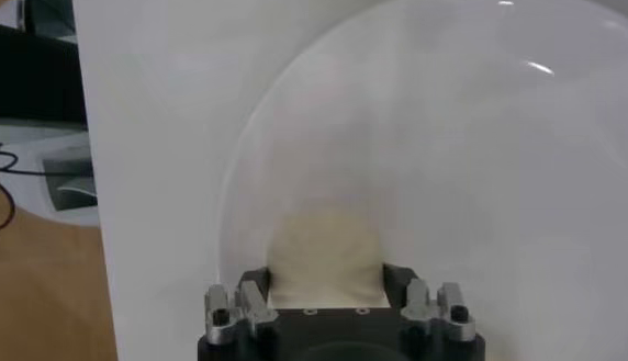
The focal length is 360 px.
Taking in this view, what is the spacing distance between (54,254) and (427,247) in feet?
3.934

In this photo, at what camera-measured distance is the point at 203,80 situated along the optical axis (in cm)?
25.5

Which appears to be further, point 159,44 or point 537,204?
point 159,44

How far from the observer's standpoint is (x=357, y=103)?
23.0cm

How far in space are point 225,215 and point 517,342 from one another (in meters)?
0.206

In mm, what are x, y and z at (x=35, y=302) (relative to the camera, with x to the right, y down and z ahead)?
(-847, 370, 1071)

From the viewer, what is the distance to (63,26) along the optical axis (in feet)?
2.836

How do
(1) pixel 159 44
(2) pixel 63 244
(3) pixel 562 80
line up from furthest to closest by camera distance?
(2) pixel 63 244, (1) pixel 159 44, (3) pixel 562 80

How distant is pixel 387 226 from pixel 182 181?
0.478 ft

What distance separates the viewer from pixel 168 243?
0.844 feet

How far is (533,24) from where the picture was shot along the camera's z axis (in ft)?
0.700

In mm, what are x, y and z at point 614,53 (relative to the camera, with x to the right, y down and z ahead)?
(172, -73, 209)

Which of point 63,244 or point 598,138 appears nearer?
point 598,138

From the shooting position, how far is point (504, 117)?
22.9 cm

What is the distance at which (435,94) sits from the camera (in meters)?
0.230

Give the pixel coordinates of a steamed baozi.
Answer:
(325,256)

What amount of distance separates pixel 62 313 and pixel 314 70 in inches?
48.26

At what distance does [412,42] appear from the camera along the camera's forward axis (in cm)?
22.2
